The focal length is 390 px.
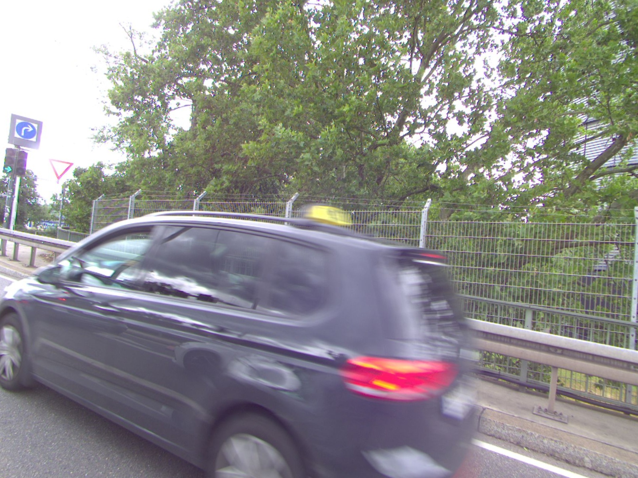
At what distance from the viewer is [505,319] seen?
2.15 metres

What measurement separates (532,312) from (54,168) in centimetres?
1642

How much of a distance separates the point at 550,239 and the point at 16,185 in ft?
171

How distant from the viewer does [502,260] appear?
18.4ft

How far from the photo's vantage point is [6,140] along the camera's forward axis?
13.9 meters

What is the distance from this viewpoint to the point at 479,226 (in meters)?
6.14

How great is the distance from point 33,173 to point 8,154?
3798 centimetres

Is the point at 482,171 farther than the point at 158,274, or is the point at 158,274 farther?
the point at 482,171

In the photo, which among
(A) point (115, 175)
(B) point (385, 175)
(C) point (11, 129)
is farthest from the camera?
(A) point (115, 175)

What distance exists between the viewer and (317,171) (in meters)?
7.24

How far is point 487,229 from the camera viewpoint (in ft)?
20.0

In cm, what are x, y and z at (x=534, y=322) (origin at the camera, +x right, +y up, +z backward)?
(262, -98, -468)

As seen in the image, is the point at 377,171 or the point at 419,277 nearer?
the point at 419,277

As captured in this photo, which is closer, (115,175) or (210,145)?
(210,145)

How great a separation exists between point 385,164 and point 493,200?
2.10 metres

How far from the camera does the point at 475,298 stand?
1900 mm

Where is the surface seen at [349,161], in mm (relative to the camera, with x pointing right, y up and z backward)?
(601, 1450, -7705)

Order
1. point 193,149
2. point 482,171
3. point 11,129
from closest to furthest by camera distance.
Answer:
point 482,171 < point 193,149 < point 11,129

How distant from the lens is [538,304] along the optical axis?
18.2 feet

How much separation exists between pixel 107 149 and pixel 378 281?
23535mm

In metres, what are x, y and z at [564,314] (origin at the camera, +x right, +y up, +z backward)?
(2.84, -0.84, -4.44)

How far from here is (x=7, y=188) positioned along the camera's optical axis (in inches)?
1701

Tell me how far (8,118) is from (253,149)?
425 inches
